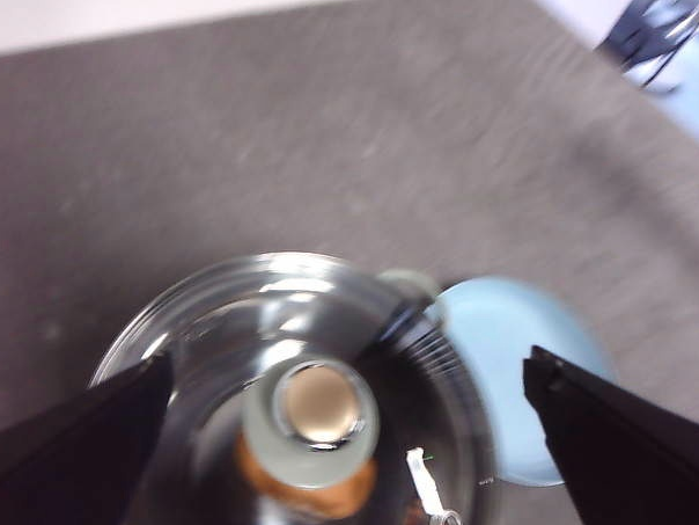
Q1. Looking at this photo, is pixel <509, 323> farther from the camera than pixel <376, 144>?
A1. no

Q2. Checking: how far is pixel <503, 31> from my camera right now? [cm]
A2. Maybe 86.1 cm.

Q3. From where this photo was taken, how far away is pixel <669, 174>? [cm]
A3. I'd estimate 76.3 cm.

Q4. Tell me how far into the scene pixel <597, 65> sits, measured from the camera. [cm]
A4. I'd say 87.3 cm.

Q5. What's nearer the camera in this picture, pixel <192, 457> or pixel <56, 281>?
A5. The closer one is pixel <192, 457>.

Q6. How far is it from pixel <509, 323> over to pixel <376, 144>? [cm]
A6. 27.2 cm

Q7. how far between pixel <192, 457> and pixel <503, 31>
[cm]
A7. roughly 92.2 cm

